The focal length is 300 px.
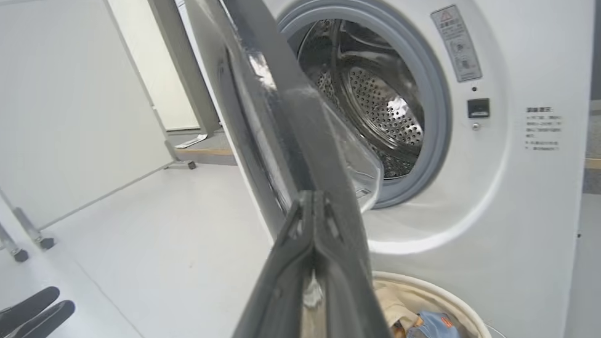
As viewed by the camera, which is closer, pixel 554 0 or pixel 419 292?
pixel 554 0

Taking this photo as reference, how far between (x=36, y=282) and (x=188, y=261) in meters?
0.694

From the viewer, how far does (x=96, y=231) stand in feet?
5.261

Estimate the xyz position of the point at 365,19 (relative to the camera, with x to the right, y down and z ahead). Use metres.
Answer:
(0.080, -0.187, 0.366)

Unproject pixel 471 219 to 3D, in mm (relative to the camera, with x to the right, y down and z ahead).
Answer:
(222, 66, 387)

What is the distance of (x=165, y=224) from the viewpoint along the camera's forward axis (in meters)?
1.465

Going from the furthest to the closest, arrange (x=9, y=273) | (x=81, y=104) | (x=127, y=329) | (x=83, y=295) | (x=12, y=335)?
(x=81, y=104)
(x=9, y=273)
(x=83, y=295)
(x=127, y=329)
(x=12, y=335)

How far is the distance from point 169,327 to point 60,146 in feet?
4.726

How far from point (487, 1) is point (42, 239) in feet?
6.755

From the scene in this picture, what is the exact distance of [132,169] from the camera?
2020 mm

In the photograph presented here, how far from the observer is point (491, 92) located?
311 mm

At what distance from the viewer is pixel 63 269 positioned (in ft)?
4.299

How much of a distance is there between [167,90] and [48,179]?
2.832ft

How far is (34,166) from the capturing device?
166.2 cm

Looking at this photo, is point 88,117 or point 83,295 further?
point 88,117

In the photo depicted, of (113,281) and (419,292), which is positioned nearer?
(419,292)

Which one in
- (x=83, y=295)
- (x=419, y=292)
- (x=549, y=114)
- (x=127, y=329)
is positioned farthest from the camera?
(x=83, y=295)

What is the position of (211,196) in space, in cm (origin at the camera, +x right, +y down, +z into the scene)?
(-47.5, 14.4, 165.4)

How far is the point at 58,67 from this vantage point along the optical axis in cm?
165.8

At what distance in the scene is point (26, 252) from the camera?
1523 mm

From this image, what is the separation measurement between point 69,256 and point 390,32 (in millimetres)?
1669

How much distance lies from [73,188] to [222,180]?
0.864 m

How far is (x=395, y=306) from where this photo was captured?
1.405 feet
